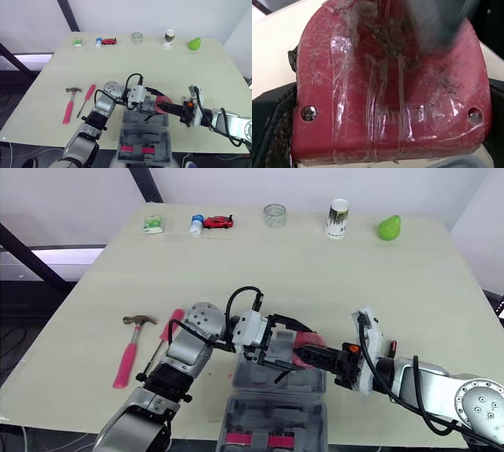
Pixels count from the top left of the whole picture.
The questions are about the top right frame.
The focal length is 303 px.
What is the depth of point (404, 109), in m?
0.08
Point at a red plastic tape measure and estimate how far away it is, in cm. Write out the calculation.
Location: (391, 81)
Endpoints: (297, 78), (485, 67)
Size in pixels = sqrt((485 - 297)^2 + (78 - 67)^2) = 188 px
Actual size ≈ 5.4 cm
Distance = focal length * actual size / size in pixels = 303 * 5.4 / 188 = 8.7 cm
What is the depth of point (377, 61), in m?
0.09
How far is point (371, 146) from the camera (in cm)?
7.8
